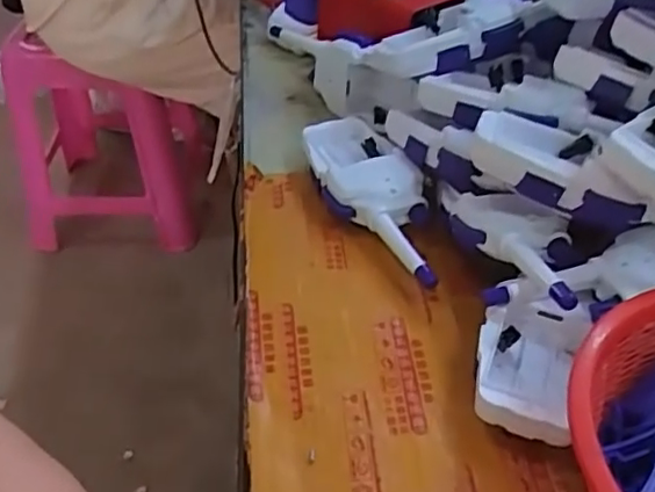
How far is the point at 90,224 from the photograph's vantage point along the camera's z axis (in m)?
1.49

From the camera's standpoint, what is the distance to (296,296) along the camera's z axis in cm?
41.8

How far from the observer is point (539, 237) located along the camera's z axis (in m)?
0.39

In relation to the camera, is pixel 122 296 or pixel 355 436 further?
pixel 122 296

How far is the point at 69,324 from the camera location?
5.424 feet

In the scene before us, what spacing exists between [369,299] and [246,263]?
79 millimetres

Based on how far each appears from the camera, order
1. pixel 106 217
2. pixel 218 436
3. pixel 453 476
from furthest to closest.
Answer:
pixel 106 217 > pixel 218 436 > pixel 453 476

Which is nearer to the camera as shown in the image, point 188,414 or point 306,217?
point 306,217

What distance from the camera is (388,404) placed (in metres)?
0.36

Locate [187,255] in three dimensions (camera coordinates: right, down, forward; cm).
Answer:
(-30.4, 2.1, 150.0)

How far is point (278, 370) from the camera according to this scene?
0.38 metres

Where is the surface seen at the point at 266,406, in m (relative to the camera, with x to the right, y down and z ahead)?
(-0.032, 0.084, 0.360)

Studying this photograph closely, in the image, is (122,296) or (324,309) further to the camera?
(122,296)

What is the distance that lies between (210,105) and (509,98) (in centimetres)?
88.9

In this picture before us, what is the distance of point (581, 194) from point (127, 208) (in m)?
1.24

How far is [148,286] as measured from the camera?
5.109ft

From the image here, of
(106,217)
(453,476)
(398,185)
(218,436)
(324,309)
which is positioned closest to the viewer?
(453,476)

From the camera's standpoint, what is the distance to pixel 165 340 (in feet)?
5.28

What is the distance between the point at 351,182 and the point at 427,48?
10.6cm

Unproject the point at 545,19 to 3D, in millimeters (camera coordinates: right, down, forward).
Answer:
(153, -160, 486)

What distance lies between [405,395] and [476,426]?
0.130ft

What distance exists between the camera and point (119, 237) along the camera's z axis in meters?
1.52

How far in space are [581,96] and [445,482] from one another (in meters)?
0.25
